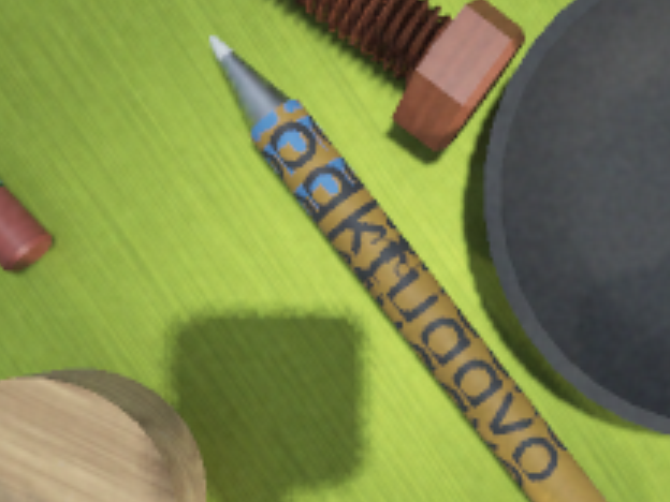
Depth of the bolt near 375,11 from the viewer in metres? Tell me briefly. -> In this image, the depth of the bolt near 375,11 is roughly 0.168m.
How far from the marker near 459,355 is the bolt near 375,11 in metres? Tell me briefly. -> The marker near 459,355 lies at a distance from the bolt near 375,11 of about 0.065m.
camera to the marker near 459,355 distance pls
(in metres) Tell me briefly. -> From the viewpoint of this photo, the marker near 459,355 is 0.170m away.
